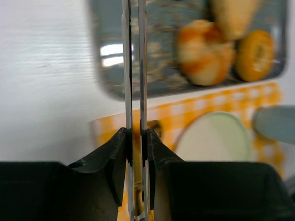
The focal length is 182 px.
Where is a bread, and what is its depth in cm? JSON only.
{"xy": [254, 55], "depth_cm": 34.4}
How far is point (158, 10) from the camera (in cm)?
28.5
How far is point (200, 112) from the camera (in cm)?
33.9
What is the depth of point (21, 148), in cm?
23.0
